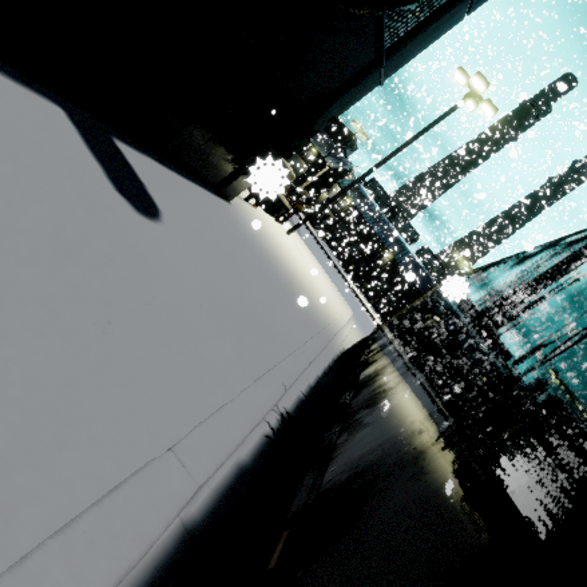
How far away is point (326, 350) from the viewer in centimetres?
1111

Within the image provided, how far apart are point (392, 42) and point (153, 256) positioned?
7899 millimetres

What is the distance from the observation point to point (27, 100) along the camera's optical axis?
440 cm

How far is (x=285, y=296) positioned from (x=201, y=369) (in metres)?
5.83

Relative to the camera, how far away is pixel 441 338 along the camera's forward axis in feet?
12.2

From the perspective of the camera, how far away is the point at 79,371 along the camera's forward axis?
2709 mm

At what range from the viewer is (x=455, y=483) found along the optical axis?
1.27 metres

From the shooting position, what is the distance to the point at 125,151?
6227 mm

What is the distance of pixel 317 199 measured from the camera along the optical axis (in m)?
55.7

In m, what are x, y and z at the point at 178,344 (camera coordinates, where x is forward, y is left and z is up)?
(4.05, 1.08, -0.47)

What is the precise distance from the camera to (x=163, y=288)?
4.49 m

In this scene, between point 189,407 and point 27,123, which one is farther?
point 27,123

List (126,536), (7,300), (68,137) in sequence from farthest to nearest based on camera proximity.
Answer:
(68,137)
(7,300)
(126,536)

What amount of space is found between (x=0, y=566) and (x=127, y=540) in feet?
2.05

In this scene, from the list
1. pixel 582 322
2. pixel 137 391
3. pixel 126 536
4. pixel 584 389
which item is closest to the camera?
pixel 584 389

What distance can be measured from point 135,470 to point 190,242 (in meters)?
4.07

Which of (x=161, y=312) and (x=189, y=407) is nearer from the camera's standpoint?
(x=189, y=407)

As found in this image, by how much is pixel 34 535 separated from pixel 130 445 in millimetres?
834

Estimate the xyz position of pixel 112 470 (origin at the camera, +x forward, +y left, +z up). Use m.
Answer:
(2.49, 1.03, -0.99)

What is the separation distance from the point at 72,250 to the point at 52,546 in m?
2.25

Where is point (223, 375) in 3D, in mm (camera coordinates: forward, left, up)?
(4496, 726, -832)

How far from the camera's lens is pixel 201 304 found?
5.14 metres

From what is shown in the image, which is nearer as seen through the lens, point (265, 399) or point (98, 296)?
point (98, 296)
